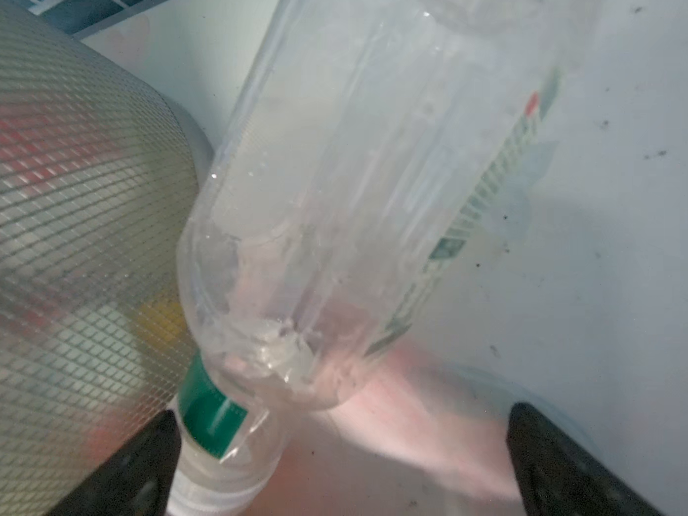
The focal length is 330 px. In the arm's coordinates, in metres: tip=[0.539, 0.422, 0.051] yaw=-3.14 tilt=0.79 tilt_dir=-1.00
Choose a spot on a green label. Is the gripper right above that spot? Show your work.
Green label: at (212, 416)
Going straight down, the gripper lands at: (373, 399)
Offset right in the image ≈ -0.024 m
Offset up in the image ≈ 0.005 m, ignoring height (the point only appears below the landing spot because of the viewpoint)
Image right, in the arm's axes = (cos(yaw), sin(yaw)) = (cos(-3.14), sin(-3.14)) = (-1.000, -0.002)
Image up, in the arm's axes = (-sin(yaw), cos(yaw)) = (0.002, -1.000)
Move = offset right × image right + offset up × image up = -0.024 × (-1.000, -0.002) + 0.005 × (0.002, -1.000) = (0.024, -0.005) m
Goal = tip + move = (0.539, 0.422) + (0.024, -0.005) = (0.563, 0.417) m
Length of the move = √(0.024² + (-0.005)²) = 0.025 m
Lined up (within 0.02 m)? 0.025 ≥ 0.02, so no
